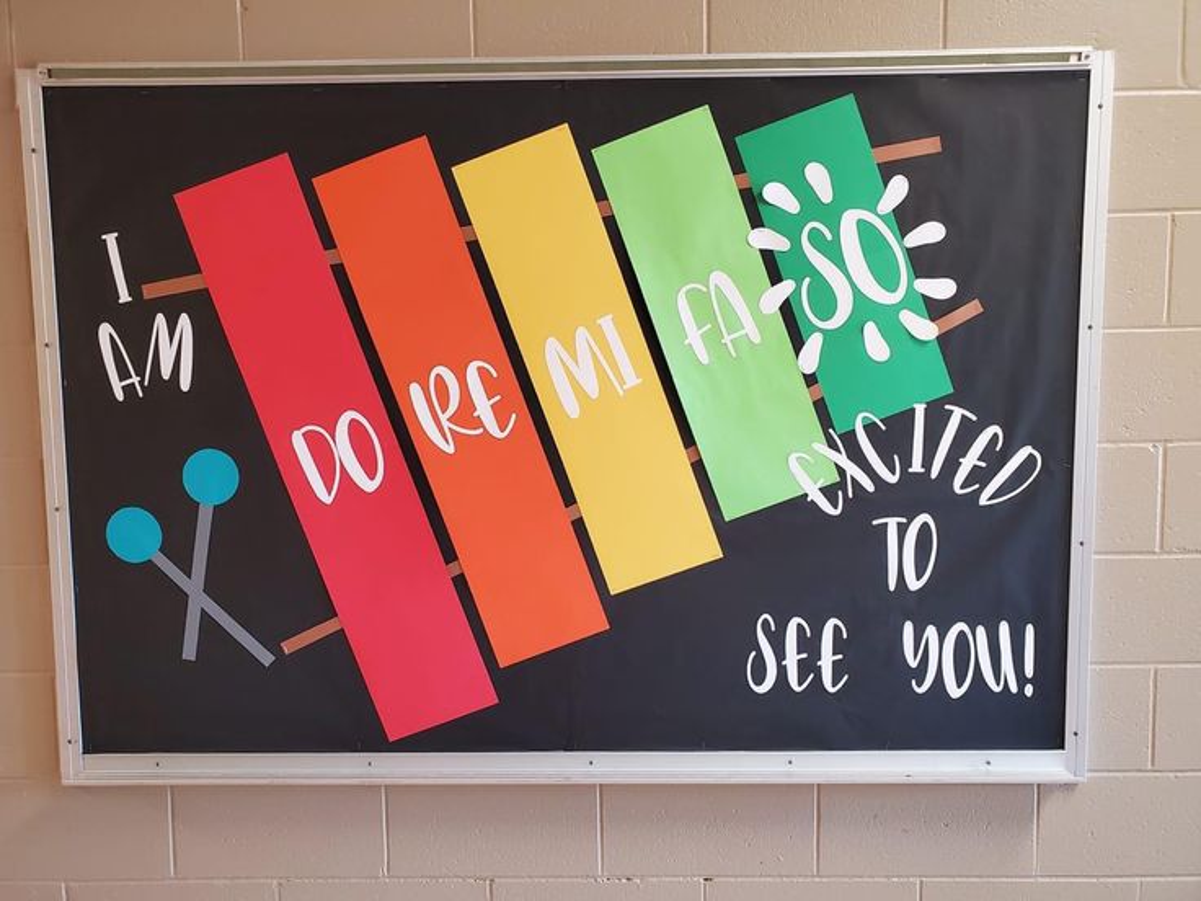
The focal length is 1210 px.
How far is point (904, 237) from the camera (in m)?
2.054
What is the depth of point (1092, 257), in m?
2.047
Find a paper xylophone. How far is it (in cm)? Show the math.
Location: (560, 366)
Opposite edges: (279, 457), (906, 255)
Size in pixels = sqrt((906 - 279)**2 + (457 - 255)**2) = 659 px
Physical size ~ 112.6 cm
Distance from the camera = focal length * physical size / size in pixels = 1210 * 112.6 / 659 = 206.7 cm
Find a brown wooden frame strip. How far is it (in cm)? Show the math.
Location: (606, 208)
Opposite edges: (142, 292), (939, 142)
Size in pixels = sqrt((939 - 142)**2 + (292 - 142)**2) = 811 px
Physical size ~ 138.6 cm
Distance from the camera = focal length * physical size / size in pixels = 1210 * 138.6 / 811 = 206.8 cm
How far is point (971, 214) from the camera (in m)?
2.050
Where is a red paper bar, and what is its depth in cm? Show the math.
Location: (333, 444)
Opposite edges: (226, 175), (441, 719)
Size in pixels = sqrt((441 - 226)**2 + (719 - 175)**2) = 585 px
Physical size ~ 100.6 cm
Distance from the camera = focal length * physical size / size in pixels = 1210 * 100.6 / 585 = 208.1 cm
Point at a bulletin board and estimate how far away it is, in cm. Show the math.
Location: (568, 418)
Opposite edges: (46, 418), (1090, 410)
Size in pixels = sqrt((1090 - 46)**2 + (418 - 410)**2) = 1044 px
Physical size ~ 179.5 cm
Distance from the camera = focal length * physical size / size in pixels = 1210 * 179.5 / 1044 = 208.0 cm
